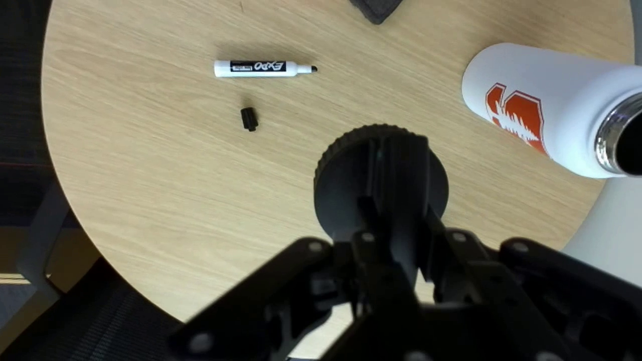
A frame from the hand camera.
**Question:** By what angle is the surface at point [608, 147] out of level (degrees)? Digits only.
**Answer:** 89

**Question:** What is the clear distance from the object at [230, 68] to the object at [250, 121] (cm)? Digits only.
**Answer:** 4

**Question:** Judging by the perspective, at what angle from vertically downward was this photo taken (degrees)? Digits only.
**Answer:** 26

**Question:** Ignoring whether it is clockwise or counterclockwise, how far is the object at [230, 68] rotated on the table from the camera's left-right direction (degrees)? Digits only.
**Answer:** 0

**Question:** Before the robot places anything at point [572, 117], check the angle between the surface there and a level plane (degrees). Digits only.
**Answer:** 71

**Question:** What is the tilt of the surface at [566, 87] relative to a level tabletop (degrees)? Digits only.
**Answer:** 89

